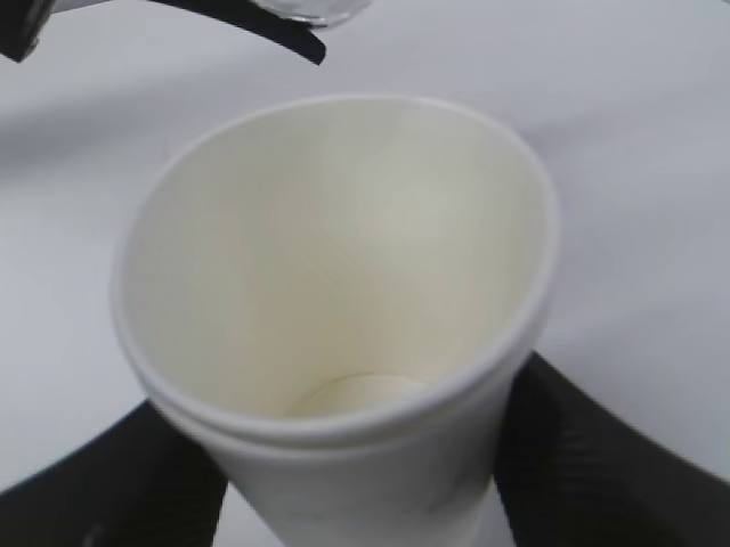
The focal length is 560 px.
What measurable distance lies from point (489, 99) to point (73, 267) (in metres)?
0.270

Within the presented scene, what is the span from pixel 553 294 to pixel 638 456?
0.176 metres

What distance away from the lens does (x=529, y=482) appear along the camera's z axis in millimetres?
97

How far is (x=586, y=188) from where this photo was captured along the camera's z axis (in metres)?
0.296

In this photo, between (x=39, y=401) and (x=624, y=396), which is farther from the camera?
(x=39, y=401)

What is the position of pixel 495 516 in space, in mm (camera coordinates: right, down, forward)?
(42, 86, 183)

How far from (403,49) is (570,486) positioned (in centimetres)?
40.6

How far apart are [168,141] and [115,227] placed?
87 millimetres

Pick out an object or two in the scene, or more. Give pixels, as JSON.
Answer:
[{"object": "cup", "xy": [342, 329]}]

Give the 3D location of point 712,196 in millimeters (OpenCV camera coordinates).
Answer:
(171, -28, 280)

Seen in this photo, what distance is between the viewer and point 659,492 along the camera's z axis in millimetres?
67

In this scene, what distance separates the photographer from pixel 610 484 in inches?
2.87

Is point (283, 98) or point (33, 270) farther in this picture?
point (283, 98)

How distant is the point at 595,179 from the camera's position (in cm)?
30.0

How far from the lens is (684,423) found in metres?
0.199

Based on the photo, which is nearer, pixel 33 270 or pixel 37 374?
pixel 37 374

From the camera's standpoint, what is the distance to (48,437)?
0.225 meters

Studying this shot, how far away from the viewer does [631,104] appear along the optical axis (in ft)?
1.137
